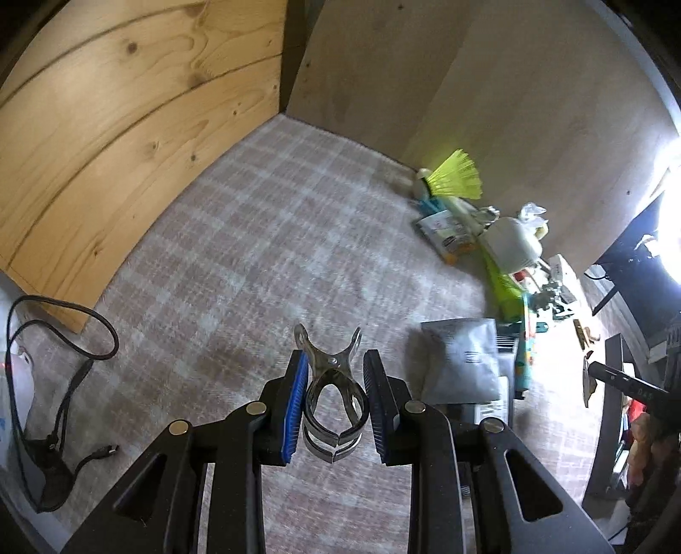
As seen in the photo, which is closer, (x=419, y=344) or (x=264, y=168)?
(x=419, y=344)

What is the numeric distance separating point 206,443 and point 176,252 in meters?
0.168

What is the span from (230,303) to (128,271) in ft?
0.321

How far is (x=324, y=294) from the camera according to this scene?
0.202 meters

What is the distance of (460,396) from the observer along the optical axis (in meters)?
0.175

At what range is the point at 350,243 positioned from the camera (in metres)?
0.230

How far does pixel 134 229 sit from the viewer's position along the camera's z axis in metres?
0.166

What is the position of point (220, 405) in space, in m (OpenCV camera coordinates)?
(-0.077, 0.077, 0.147)

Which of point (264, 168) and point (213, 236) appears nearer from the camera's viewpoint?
point (213, 236)

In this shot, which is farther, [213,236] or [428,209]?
[428,209]

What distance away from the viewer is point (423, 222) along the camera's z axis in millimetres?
256

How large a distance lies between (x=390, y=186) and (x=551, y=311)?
27.9 cm

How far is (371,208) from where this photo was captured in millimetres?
257

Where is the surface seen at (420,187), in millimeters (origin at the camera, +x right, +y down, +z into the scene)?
(94, -113, 271)

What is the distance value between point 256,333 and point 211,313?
0.119 feet

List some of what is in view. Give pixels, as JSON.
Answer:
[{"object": "shiny steel spring clip", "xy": [334, 385]}]

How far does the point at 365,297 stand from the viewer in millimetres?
211

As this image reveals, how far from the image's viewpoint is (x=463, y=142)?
26.0 centimetres
